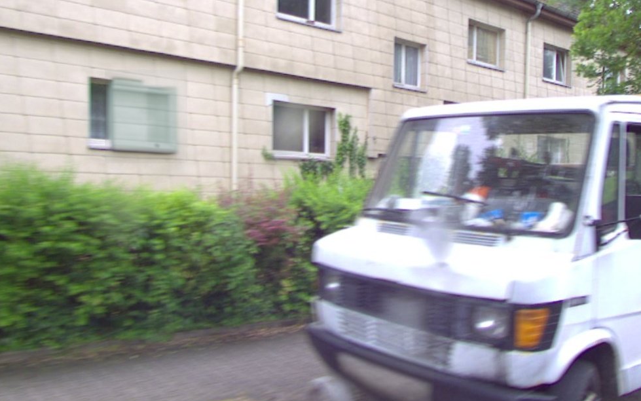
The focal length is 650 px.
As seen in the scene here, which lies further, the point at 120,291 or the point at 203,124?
the point at 203,124

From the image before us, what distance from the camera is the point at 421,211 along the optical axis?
4051 mm

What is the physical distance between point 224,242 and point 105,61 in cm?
582

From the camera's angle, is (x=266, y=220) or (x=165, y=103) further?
(x=165, y=103)

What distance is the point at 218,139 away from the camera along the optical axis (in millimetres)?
12123

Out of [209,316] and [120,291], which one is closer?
[120,291]

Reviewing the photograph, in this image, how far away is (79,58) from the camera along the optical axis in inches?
414

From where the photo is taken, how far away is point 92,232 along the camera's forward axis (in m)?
5.44

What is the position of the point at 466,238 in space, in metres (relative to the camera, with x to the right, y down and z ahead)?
(0.86, 0.22, 3.77)

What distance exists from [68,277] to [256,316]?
199 centimetres

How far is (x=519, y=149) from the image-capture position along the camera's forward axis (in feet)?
16.6

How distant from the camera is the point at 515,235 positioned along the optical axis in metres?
3.54

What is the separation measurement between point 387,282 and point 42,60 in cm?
823

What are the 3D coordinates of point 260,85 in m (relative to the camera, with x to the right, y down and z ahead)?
(-1.13, -2.13, 12.70)

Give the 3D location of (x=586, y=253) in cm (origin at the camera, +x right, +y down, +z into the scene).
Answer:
(141, 27, 339)

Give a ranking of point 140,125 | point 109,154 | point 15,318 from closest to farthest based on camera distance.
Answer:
point 15,318, point 109,154, point 140,125

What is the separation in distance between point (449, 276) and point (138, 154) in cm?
862

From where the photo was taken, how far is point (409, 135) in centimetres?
476

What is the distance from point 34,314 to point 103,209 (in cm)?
97

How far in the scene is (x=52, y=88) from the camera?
1024cm

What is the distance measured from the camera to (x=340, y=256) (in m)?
4.16

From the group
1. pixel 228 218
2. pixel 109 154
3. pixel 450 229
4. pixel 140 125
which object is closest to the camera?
pixel 450 229

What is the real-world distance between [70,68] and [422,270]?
28.0 ft
